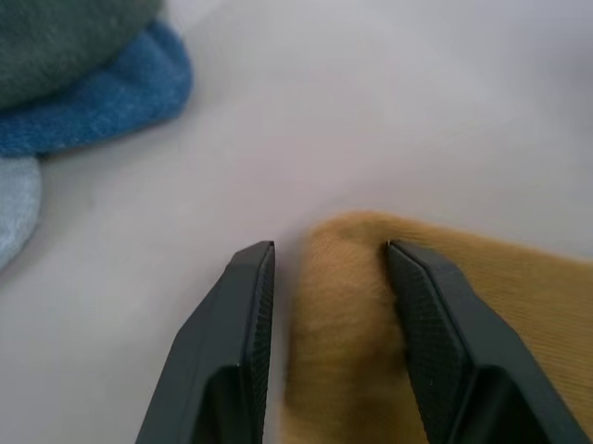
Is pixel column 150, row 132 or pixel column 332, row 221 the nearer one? pixel column 332, row 221
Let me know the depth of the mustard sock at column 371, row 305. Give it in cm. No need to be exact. 9
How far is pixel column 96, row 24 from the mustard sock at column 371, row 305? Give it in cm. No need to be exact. 11
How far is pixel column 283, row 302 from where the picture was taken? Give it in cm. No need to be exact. 9
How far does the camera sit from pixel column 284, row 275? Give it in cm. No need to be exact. 9
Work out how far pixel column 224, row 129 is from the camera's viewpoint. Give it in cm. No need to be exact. 12
